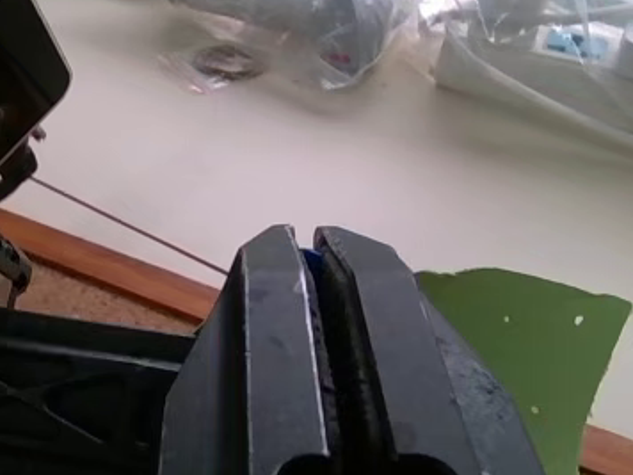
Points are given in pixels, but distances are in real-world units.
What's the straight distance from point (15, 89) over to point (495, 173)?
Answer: About 29.7 cm
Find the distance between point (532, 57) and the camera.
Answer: About 42.0 cm
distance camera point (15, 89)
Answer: About 13.6 cm
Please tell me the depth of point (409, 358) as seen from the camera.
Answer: About 6.8 cm
